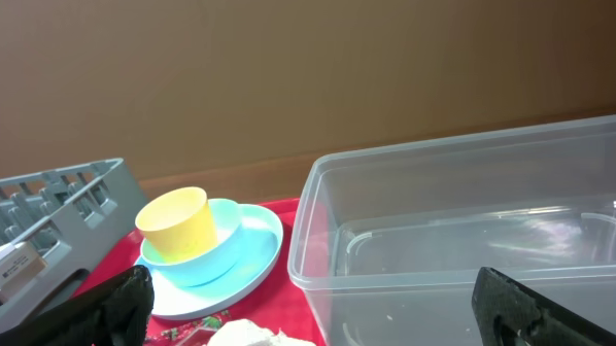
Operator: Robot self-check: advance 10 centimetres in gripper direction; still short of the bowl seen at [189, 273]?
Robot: yep
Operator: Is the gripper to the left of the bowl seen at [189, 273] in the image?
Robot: nope
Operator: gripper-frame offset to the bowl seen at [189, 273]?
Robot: 13.0 centimetres to the left, 18.0 centimetres down and 19.2 centimetres forward
